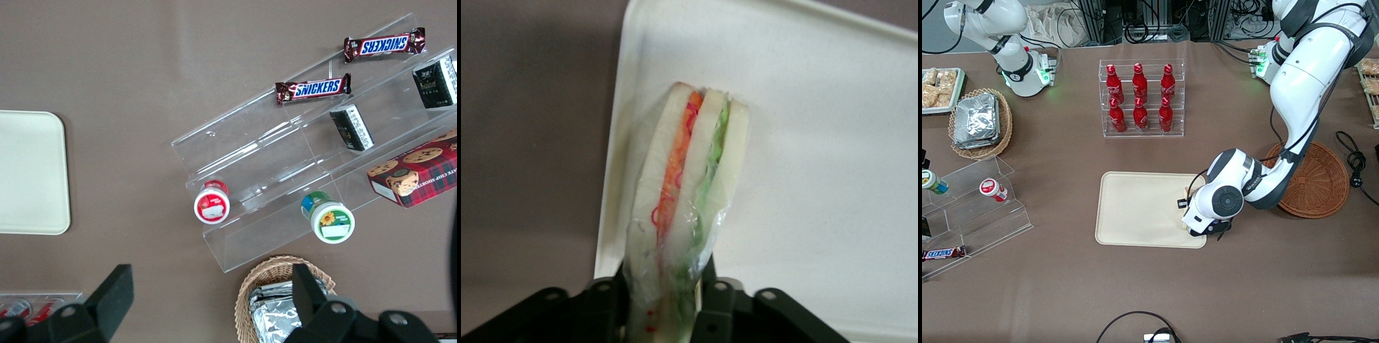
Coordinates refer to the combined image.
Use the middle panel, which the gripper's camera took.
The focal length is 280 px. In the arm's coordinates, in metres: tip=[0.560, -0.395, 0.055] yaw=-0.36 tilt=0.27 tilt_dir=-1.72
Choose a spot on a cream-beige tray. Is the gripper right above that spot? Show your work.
Cream-beige tray: pixel (818, 142)
Spot straight below the gripper: (670, 212)
Gap right in the image ≈ 0.107 m
Gap up in the image ≈ 0.053 m
Image right, in the arm's axes = (cos(yaw), sin(yaw)) = (cos(-0.36), sin(-0.36)) = (0.936, -0.352)
Image up, in the arm's axes = (-sin(yaw), cos(yaw)) = (0.352, 0.936)
Move = gap right * image right + gap up * image up = 0.107 * (0.936, -0.352) + 0.053 * (0.352, 0.936) = (0.119, 0.012) m
New position = tip + move = (0.560, -0.395) + (0.119, 0.012) = (0.679, -0.383) m
Length of the move = sqrt(0.119^2 + 0.012^2) = 0.120 m
Lined up (within 0.02 m)? 0.120 >= 0.02, so no
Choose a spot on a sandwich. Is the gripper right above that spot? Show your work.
Sandwich: pixel (689, 201)
Spot straight below the gripper: (670, 212)
Gap right in the image ≈ 0.010 m
Gap up in the image ≈ 0.053 m
Image right, in the arm's axes = (cos(yaw), sin(yaw)) = (cos(-0.36), sin(-0.36)) = (0.936, -0.352)
Image up, in the arm's axes = (-sin(yaw), cos(yaw)) = (0.352, 0.936)
Move = gap right * image right + gap up * image up = 0.010 * (0.936, -0.352) + 0.053 * (0.352, 0.936) = (0.028, 0.046) m
New position = tip + move = (0.560, -0.395) + (0.028, 0.046) = (0.588, -0.349) m
Length of the move = sqrt(0.028^2 + 0.046^2) = 0.054 m
Lined up (within 0.02 m)? 0.054 >= 0.02, so no
